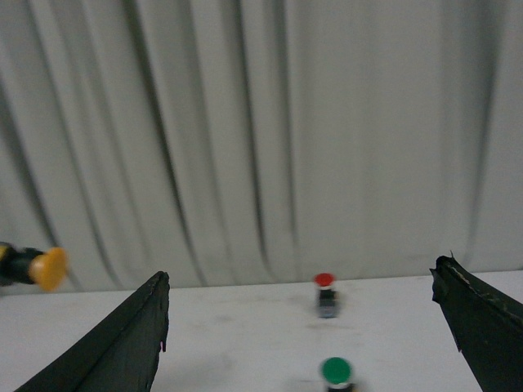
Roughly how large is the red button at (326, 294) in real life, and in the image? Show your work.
Physical size ≈ 8.3 cm
Edge pixels: (325, 272), (329, 318)
Apparent size = √((329 − 325)² + (318 − 272)²) = 46 px
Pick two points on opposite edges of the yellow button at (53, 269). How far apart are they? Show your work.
Physical size ≈ 2.9 cm
Edge pixels: (38, 256), (63, 278)
Apparent size = √((63 − 38)² + (278 − 256)²) = 33 px
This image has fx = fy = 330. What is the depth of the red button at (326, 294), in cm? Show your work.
Depth = focal length × physical size ÷ apparent size = 330 × 8.3 ÷ 46 = 59.5 cm
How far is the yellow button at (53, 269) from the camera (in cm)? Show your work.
Depth = focal length × physical size ÷ apparent size = 330 × 2.9 ÷ 33 = 29.0 cm
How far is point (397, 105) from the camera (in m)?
0.547
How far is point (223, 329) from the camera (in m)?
0.610
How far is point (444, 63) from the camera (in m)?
0.515
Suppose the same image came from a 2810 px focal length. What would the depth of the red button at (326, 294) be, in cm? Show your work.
Depth = focal length × physical size ÷ apparent size = 2810 × 8.3 ÷ 46 = 507.0 cm
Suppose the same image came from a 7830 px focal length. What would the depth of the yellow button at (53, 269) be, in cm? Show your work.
Depth = focal length × physical size ÷ apparent size = 7830 × 2.9 ÷ 33 = 688.1 cm
